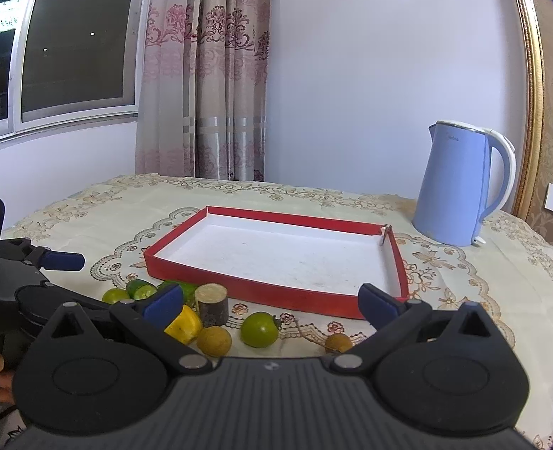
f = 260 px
Query: Does the spot at pixel [299, 156] or the spot at pixel [325, 372] sit farther from the camera? Use a full sentence.
Result: Comparing the spot at pixel [299, 156] with the spot at pixel [325, 372], the object at greater depth is the spot at pixel [299, 156].
Query: Does the spot at pixel [256, 188] or the spot at pixel [475, 101] sit farther from the camera? Use a full sentence.
Result: Comparing the spot at pixel [256, 188] with the spot at pixel [475, 101], the object at greater depth is the spot at pixel [475, 101].
Query: Does the spot at pixel [170, 64] or the spot at pixel [336, 84] sit farther from the camera? Use a full sentence.
Result: Comparing the spot at pixel [170, 64] with the spot at pixel [336, 84], the object at greater depth is the spot at pixel [336, 84].
Query: What's the distance to the spot at pixel [347, 226] from the camera position? Use a full sentence.
Result: In camera coordinates, the spot at pixel [347, 226] has a depth of 42.1 centimetres.
Query: Please estimate how far the spot at pixel [347, 226] lies from the spot at pixel [170, 64]. Use a full sentence.
Result: The vector from the spot at pixel [347, 226] to the spot at pixel [170, 64] has a length of 89.4 centimetres.
